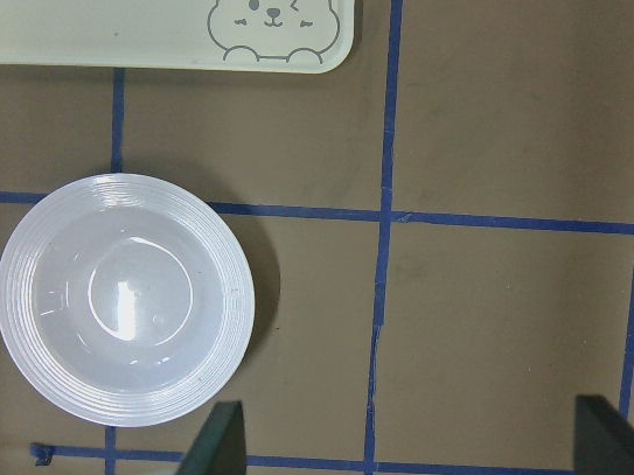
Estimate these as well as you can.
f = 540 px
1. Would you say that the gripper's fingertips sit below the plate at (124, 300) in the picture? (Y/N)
Y
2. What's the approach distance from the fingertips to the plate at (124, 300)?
0.332 m
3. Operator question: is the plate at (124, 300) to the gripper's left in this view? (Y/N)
Y
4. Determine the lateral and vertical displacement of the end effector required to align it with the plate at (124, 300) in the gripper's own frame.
0.235 m left, 0.051 m down
